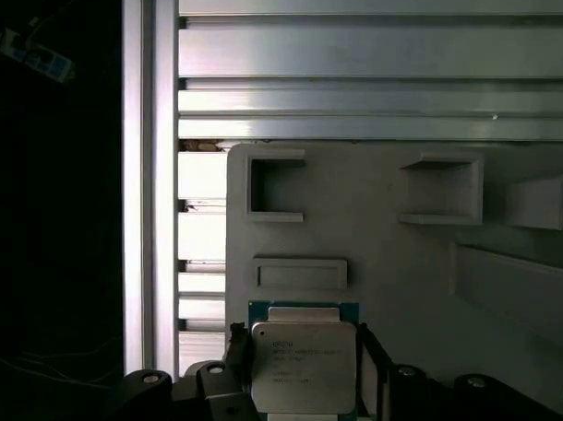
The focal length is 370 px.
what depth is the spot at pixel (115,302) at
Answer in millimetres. approximately 1074 mm
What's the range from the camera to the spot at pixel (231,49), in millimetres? approximately 237 mm
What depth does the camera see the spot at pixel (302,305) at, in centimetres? approximately 16.1 cm
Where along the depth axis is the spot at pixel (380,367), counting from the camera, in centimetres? approximately 12.1 cm
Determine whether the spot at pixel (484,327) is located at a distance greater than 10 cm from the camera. yes
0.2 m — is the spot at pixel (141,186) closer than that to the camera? no
